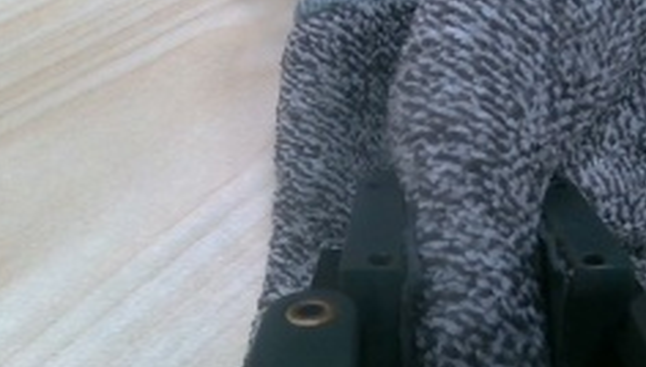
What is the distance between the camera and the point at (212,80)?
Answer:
~14.3 cm
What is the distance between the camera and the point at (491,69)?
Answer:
~7.6 cm
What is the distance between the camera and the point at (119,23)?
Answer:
~14.8 cm
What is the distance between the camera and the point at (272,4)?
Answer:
~15.3 cm
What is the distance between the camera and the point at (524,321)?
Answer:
~6.9 cm
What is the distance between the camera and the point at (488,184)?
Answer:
~7.3 cm
